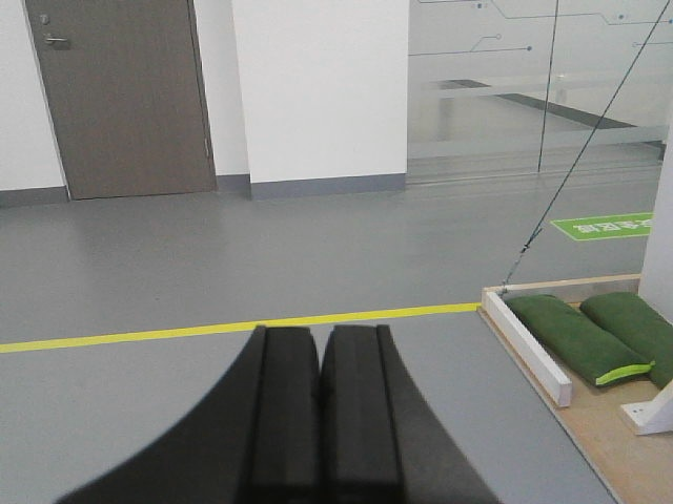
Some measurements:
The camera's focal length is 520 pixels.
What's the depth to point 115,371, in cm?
162.6 centimeters.
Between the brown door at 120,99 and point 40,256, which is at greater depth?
The brown door at 120,99.
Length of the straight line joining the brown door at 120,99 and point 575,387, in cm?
279.2 centimeters.
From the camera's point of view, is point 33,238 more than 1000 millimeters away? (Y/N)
Y.
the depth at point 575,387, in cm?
142.6 centimeters.
